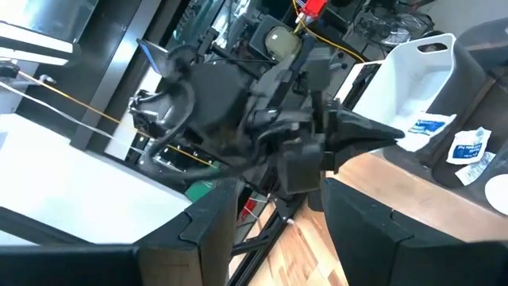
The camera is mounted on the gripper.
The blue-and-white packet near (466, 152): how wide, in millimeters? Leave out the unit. 39
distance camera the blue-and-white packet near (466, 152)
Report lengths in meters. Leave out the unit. 0.322
